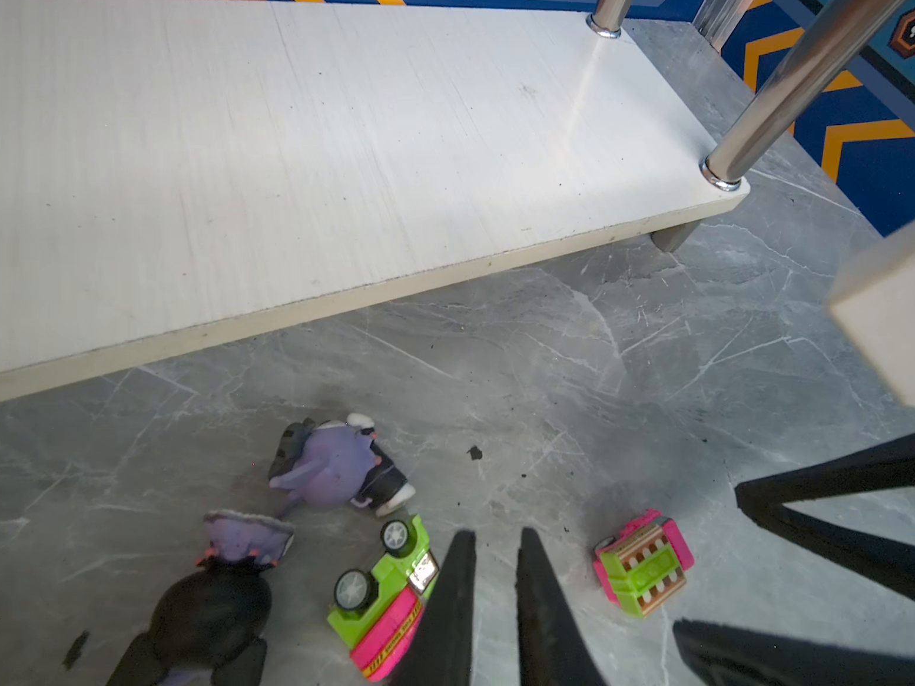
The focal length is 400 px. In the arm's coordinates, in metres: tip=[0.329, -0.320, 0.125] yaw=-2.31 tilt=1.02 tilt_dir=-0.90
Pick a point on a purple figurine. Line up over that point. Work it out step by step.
Purple figurine: pixel (331, 466)
Going straight down, the gripper lands at: (432, 565)
Error right in the image ≈ -0.047 m
Error up in the image ≈ 0.033 m
Image right, in the arm's axes = (cos(yaw), sin(yaw)) = (cos(-2.31), sin(-2.31)) = (-0.674, -0.739)
Image up, in the arm's axes = (-sin(yaw), cos(yaw)) = (0.739, -0.674)
Move = error right × image right + error up × image up = -0.047 × (-0.674, -0.739) + 0.033 × (0.739, -0.674) = (0.056, 0.012) m
Goal = tip + move = (0.329, -0.320) + (0.056, 0.012) = (0.385, -0.308) m
Distance to move = √(0.056² + 0.012²) = 0.057 m
Already lined up (within 0.02 m)? 0.057 ≥ 0.02, so no
